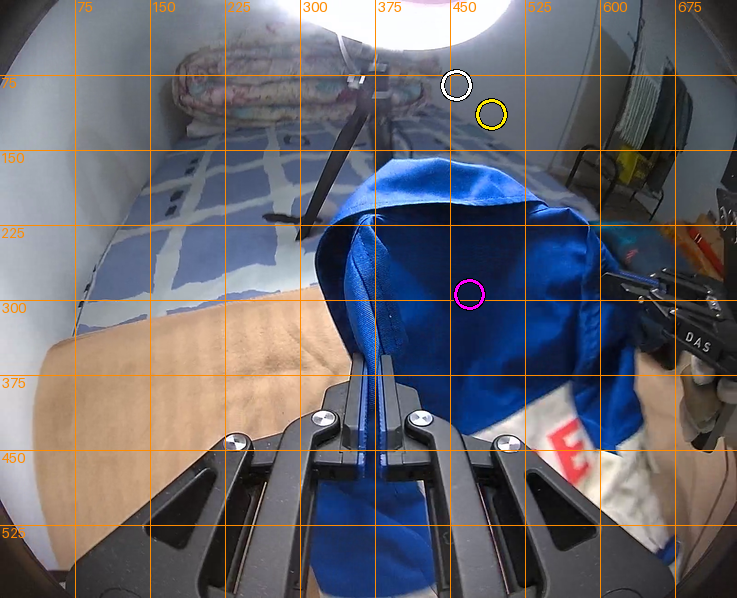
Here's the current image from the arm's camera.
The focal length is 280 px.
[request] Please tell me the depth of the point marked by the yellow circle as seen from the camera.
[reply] 126.6 centimeters or so.
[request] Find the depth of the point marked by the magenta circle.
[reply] The depth is 14.6 centimeters.
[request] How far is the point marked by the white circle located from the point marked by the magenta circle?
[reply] Straight line: 145.6 centimeters.
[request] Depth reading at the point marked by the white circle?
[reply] Depth: 109.0 centimeters.
